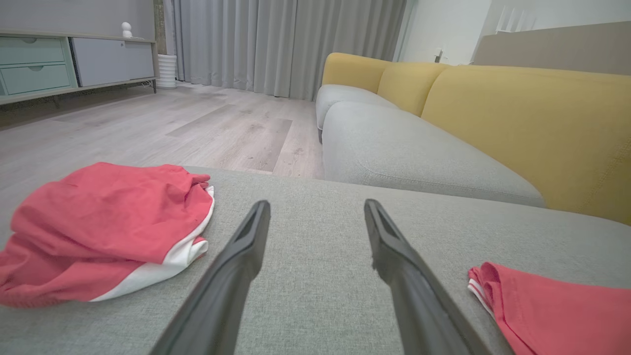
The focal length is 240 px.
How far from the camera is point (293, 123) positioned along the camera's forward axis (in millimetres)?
2206

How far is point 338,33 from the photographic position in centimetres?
317.2

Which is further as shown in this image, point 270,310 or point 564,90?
point 564,90

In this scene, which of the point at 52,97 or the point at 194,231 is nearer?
the point at 194,231

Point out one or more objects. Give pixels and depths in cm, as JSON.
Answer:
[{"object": "jersey", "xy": [557, 311], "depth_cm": 18.2}, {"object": "yellow backrest", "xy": [517, 113], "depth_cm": 82.8}]

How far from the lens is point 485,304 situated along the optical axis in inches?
8.13

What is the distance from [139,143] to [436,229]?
5.124 ft

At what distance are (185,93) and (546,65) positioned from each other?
9.932 ft

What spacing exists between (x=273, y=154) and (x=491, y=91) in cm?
112.2

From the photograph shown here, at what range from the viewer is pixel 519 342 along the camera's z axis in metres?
0.17

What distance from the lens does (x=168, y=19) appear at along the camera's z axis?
116.68 inches

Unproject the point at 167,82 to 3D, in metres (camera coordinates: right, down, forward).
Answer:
(-1.712, -1.228, 2.732)

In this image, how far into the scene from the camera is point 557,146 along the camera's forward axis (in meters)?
0.67

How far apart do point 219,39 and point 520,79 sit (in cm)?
349.4

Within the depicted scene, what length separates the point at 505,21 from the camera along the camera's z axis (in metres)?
1.43

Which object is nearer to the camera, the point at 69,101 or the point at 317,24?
the point at 69,101

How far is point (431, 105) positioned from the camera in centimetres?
145.8

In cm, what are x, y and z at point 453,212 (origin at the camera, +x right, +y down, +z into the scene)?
(20.9, 3.6, 36.4)
